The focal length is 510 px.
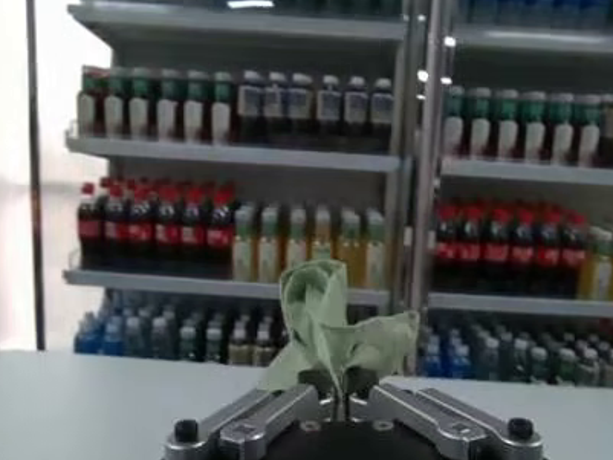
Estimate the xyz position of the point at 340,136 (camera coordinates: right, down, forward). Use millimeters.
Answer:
(90, -247, 1361)

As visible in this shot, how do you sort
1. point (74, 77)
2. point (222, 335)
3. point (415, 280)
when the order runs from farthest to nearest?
point (74, 77)
point (222, 335)
point (415, 280)

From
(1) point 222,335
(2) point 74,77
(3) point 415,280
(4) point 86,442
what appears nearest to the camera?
(4) point 86,442

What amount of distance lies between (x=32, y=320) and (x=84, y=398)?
5.641ft

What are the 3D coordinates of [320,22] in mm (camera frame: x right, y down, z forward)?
(35, -526, 1305)

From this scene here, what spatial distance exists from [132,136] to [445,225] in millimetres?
869

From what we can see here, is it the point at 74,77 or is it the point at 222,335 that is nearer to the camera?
the point at 222,335

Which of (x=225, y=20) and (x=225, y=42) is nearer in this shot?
(x=225, y=20)

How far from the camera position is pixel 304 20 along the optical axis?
1305 millimetres

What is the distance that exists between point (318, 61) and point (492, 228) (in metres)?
0.718

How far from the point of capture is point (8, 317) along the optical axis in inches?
79.68

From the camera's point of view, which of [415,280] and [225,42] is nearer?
[415,280]

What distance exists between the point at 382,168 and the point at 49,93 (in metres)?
1.295

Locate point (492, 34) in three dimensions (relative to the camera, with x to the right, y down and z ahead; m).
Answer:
(0.483, -0.504, 1.324)

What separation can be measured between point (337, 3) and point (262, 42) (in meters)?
0.240

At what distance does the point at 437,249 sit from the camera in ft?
4.419

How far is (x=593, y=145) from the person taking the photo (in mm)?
1332

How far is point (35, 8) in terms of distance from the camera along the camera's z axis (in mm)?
1219

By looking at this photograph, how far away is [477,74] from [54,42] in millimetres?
1480

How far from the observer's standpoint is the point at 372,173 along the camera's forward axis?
1633 mm

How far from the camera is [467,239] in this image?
1353 mm

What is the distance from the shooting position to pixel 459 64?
5.045 ft

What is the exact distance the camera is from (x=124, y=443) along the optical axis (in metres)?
0.467
